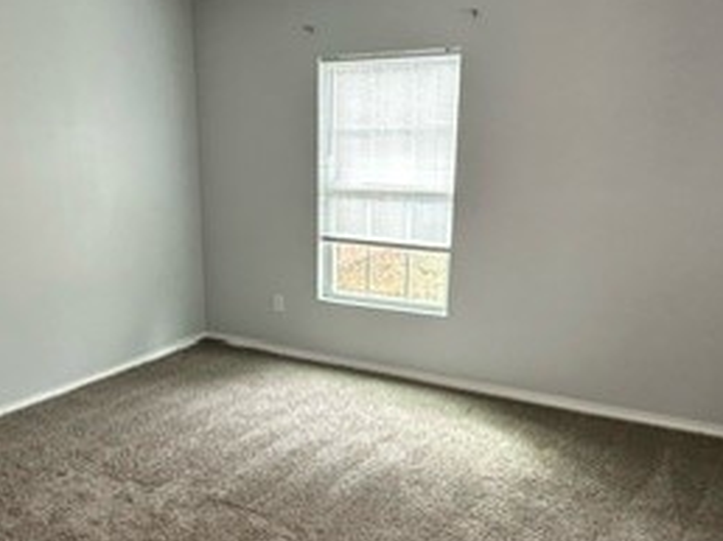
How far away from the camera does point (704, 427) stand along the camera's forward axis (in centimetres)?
377

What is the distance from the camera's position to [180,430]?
354cm

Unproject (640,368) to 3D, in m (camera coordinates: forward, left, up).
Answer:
(3.88, -1.41, -0.55)

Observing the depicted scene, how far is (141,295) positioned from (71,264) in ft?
2.09

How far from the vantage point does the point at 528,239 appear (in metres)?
4.07

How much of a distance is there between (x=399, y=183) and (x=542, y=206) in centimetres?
86

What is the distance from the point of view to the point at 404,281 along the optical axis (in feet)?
14.8

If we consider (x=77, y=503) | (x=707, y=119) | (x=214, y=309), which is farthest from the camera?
(x=214, y=309)

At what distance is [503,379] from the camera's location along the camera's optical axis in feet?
14.0

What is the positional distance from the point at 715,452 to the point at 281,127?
10.0 ft

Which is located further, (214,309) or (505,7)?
(214,309)

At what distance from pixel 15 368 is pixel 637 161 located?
348 centimetres

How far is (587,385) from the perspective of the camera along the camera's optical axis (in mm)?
4021

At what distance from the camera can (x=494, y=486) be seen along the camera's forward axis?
122 inches

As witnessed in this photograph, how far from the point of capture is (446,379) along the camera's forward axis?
4416 mm

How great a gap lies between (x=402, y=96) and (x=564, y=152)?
1004 mm

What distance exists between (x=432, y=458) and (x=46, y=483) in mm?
1793

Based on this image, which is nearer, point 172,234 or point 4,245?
point 4,245

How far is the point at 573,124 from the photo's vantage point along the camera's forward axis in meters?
3.88

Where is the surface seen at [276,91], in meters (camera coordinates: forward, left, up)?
(4.64, 0.60, 1.12)

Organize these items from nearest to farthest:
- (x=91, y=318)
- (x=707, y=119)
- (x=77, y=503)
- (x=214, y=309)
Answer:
1. (x=77, y=503)
2. (x=707, y=119)
3. (x=91, y=318)
4. (x=214, y=309)

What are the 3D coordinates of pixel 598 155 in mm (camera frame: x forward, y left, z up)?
(3846, -1144, 542)

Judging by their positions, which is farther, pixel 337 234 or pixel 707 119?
pixel 337 234
